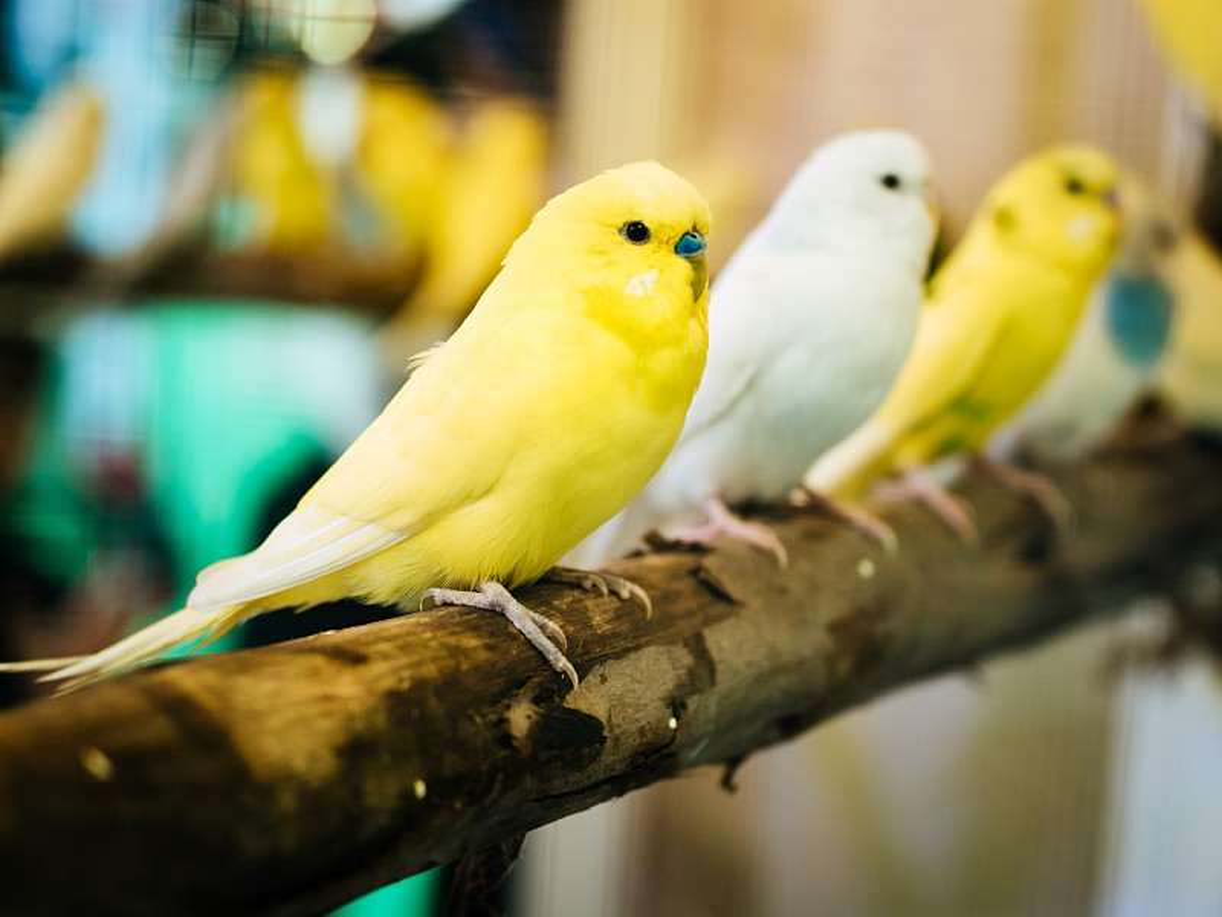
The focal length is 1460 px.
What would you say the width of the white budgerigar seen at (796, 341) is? 1.7 inches
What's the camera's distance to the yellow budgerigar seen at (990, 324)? 14.3 inches
